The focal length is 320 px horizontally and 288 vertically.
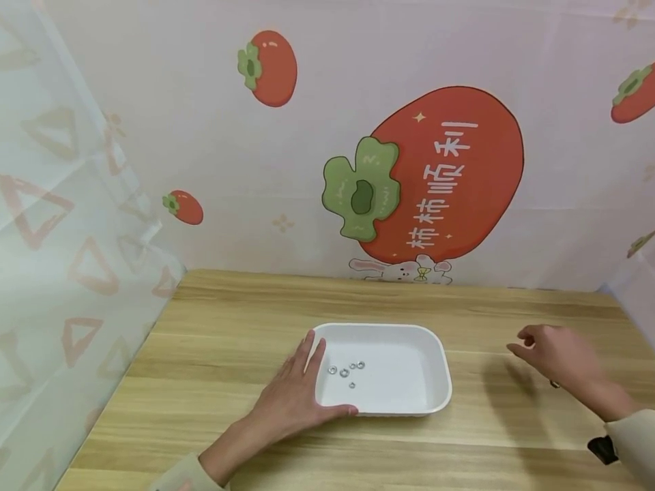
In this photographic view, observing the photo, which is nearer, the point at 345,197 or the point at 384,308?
the point at 345,197

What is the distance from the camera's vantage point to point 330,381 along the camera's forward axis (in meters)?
0.566

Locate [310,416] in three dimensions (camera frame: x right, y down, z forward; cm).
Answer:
(-2.2, 25.8, 43.9)

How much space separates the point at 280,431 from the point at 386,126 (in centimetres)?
47.5

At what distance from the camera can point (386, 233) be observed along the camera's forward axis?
2.033ft

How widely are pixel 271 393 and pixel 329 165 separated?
39.2cm

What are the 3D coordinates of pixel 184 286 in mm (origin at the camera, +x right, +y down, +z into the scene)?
(-310, 100, 730)

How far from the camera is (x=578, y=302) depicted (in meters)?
0.691

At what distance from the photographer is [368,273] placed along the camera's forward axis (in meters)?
0.743

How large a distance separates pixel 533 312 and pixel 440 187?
0.406m

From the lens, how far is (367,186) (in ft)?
1.745

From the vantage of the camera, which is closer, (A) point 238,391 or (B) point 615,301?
(A) point 238,391

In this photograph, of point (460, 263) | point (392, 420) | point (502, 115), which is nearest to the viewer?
point (502, 115)

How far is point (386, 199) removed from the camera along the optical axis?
21.63 inches

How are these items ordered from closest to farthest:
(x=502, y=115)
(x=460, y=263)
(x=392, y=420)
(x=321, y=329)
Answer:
(x=502, y=115) < (x=392, y=420) < (x=321, y=329) < (x=460, y=263)

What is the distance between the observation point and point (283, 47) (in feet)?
1.270

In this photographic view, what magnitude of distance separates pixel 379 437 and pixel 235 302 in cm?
39.1

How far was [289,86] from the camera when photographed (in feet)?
1.382

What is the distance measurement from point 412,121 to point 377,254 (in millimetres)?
309

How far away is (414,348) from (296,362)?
0.228m

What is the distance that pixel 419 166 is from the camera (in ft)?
1.652

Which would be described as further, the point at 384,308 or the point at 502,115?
the point at 384,308

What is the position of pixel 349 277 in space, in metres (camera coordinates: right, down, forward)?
(0.053, 0.084, 0.753)
